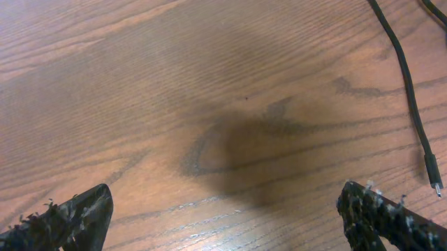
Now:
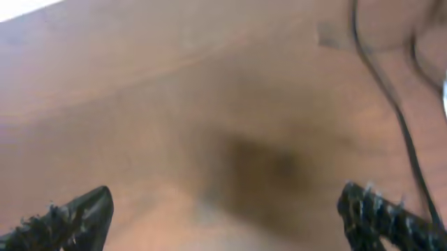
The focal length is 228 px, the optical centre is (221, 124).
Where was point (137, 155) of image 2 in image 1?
[124, 107]
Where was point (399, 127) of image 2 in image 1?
[398, 64]
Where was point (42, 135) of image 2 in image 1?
[22, 93]
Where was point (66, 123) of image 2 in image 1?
[46, 79]
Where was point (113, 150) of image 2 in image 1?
[98, 104]
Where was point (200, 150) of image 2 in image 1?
[189, 98]
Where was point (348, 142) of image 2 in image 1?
[343, 82]
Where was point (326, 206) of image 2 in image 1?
[318, 146]
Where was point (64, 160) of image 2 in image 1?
[48, 116]
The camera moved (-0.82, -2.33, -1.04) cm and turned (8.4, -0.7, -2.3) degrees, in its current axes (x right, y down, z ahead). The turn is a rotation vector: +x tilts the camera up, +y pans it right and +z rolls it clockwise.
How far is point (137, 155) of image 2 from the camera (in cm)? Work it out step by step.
In image 1: (124, 107)
Lens distortion: small
Corrected for the turn = (124, 107) rotated by (-8.4, 0.7, 2.3) degrees = (127, 137)
Parallax in y = 137 − 155 = -18 px
Pixels from centre = 137 − 124 = 13 px
Depth = (focal length × move down − pixels from centre × move ahead) ÷ parallax = (228 × (-2.33) − 13 × (-1.04)) ÷ (-18) = (-531.24 − (-13.52)) ÷ (-18) = -517.72 ÷ (-18) = 28.8 cm
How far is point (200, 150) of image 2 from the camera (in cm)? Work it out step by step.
In image 1: (189, 98)
Lens distortion: small
Corrected for the turn = (189, 98) rotated by (-8.4, 0.7, 2.3) degrees = (192, 130)
Parallax in y = 130 − 150 = -20 px
Pixels from centre = 130 − 124 = 6 px
Depth = (focal length × move down − pixels from centre × move ahead) ÷ parallax = (228 × (-2.33) − 6 × (-1.04)) ÷ (-20) = (-531.24 − (-6.24)) ÷ (-20) = -525 ÷ (-20) = 26.2 cm
